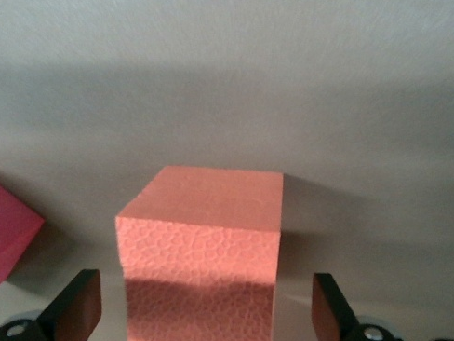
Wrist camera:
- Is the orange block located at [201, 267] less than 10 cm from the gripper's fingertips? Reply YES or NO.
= YES
